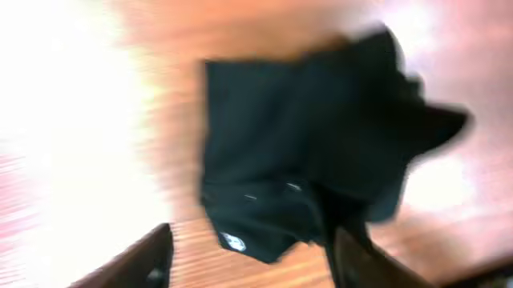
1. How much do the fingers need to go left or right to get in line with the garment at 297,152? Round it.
right by 4 centimeters
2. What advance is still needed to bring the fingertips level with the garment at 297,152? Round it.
about 14 centimeters
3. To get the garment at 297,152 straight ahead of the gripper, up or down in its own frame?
down
